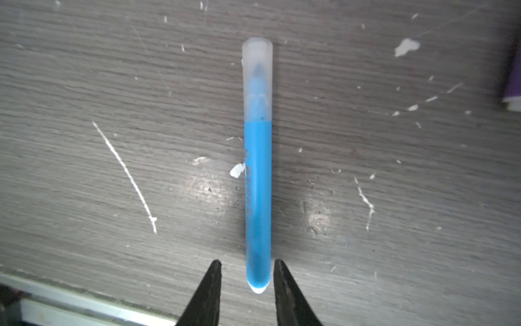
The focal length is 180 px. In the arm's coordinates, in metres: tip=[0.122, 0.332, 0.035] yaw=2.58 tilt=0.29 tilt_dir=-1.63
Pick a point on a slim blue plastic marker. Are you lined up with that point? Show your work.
Slim blue plastic marker: at (257, 48)
Going straight down, the gripper lands at: (255, 256)
Error right in the picture ~ -0.001 m
Error up in the picture ~ 0.103 m
Picture right, in the arm's axes = (cos(yaw), sin(yaw)) = (cos(2.58), sin(2.58)) = (-0.846, 0.533)
Picture up, in the arm's axes = (-sin(yaw), cos(yaw)) = (-0.533, -0.846)
Move = error right * picture right + error up * picture up = -0.001 * (-0.846, 0.533) + 0.103 * (-0.533, -0.846) = (-0.054, -0.088) m
Target = tip + move = (0.122, 0.332) + (-0.054, -0.088) = (0.068, 0.244) m
Distance to move = sqrt((-0.054)**2 + (-0.088)**2) = 0.103 m
Lined up (within 0.02 m)? 0.103 >= 0.02, so no
